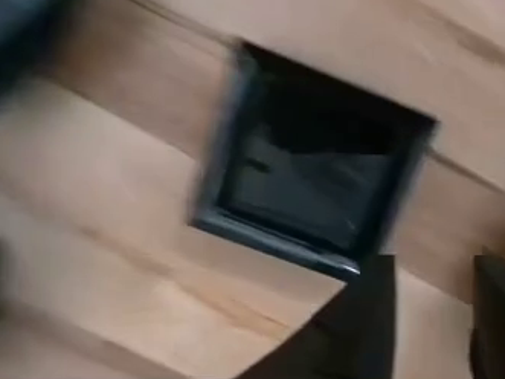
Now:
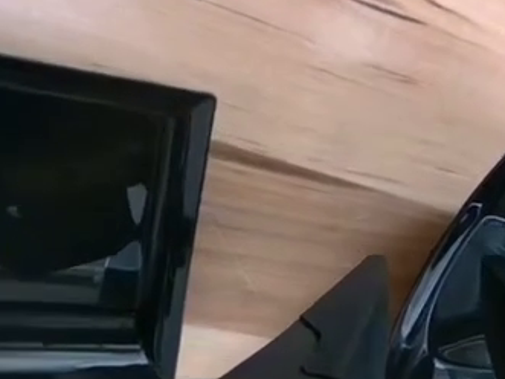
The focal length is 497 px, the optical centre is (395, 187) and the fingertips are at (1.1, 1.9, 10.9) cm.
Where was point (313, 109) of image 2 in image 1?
[490, 137]
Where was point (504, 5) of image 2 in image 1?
out of view
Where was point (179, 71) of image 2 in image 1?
[421, 103]
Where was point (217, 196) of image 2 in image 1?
[422, 181]
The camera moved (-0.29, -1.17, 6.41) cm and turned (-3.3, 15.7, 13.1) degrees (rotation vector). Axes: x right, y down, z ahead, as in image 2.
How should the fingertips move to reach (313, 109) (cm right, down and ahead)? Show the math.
In image 1: (490, 137)
Lens distortion: small
Without the rotation = (490, 137) rotated by (3.3, -15.7, -13.1) degrees = (337, 104)
Disparity in x = 337 - 313 = 24 px
Pixels from centre = 337 - 395 = -58 px
Depth = (focal length * move right - pixels from centre * move ahead) / disparity = (497 * (-0.29) - (-58) * 6.41) / 24 = (-144.13 - (-371.78)) / 24 = 227.65 / 24 = 9.5 cm
Right of the camera = (x - centre x) * depth / focal length = (313 - 395) * 9.5 / 497 = -1.6 cm
Down from the camera = (y - centre y) * depth / focal length = (109 - 187) * 9.5 / 497 = -1.5 cm
From the fingertips = (right, down, depth) - fingertips = (-1.6, -1.5, 9.5) - (1.1, 1.9, 10.9) = (-2.7, -3.4, -1.4) cm
Is that point where the fingertips would close? no
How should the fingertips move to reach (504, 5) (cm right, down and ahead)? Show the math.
In image 1: out of view, so can't triangulate
Depth by eye ≈ 10.8 cm
Right of the camera = (x - centre x) * depth / focal length = (504 - 395) * 10.8 / 497 = 2.4 cm
Down from the camera = (y - centre y) * depth / focal length = (5 - 187) * 10.8 / 497 = -4.0 cm
From the fingertips = (right, down, depth) - fingertips = (2.4, -4.0, 10.8) - (1.1, 1.9, 10.9) = (1.3, -5.9, -0.1) cm
Is that point where the fingertips would close? no
